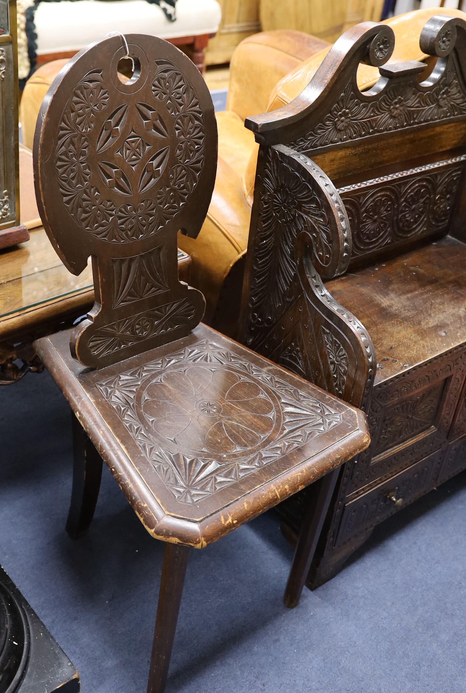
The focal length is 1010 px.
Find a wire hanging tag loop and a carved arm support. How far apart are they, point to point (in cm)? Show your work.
Wire hanging tag loop: pixel (125, 45), depth ≈ 139.1 cm
Carved arm support: pixel (296, 280), depth ≈ 167.9 cm
Offset in the image plane ≈ 39.5 cm
Depth offset = 167.9 - 139.1 = 28.8 cm
Total distance = sqrt(offset in the image plane^2 + depth offset^2) = sqrt(39.5^2 + 28.8^2) = 48.9 cm
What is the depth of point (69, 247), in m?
1.46
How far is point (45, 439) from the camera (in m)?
2.12
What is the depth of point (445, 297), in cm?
189.5
